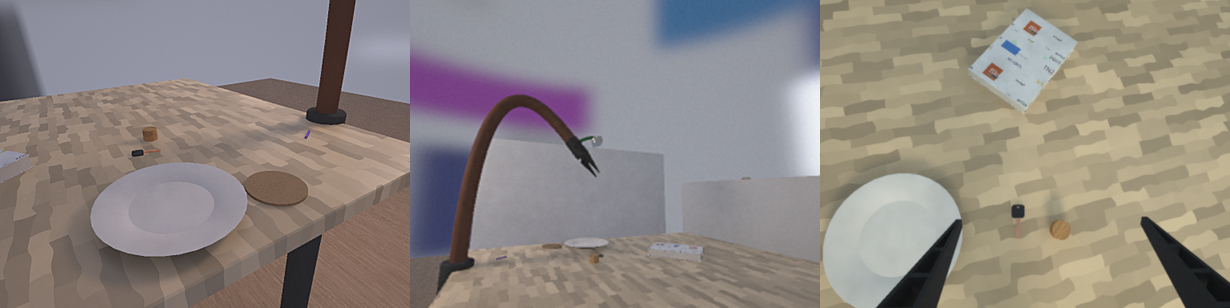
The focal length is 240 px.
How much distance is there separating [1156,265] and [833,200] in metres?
0.539

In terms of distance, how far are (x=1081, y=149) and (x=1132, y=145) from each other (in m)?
0.103

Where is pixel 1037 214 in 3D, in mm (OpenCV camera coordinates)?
(22, 103, 418)

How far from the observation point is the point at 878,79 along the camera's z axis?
1.495ft

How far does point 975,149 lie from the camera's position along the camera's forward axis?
0.438 m

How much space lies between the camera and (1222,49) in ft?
1.815

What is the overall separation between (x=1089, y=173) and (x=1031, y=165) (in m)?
0.111

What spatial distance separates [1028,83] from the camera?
1.495ft

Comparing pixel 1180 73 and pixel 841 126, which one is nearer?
pixel 841 126

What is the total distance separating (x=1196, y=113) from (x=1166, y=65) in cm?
12.3

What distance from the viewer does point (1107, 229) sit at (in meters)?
0.422

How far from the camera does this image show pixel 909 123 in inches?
17.30

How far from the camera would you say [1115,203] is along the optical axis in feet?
1.428

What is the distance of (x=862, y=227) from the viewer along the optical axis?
38.6 cm

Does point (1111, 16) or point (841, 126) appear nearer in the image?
point (841, 126)

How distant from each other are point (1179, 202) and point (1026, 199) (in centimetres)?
28.6

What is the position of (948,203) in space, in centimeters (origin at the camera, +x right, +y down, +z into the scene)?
(-12.3, 7.9, 39.7)

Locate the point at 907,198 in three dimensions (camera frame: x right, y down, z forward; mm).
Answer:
(-188, 72, 401)

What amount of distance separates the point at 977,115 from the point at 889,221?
0.741 feet

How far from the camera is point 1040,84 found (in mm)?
457
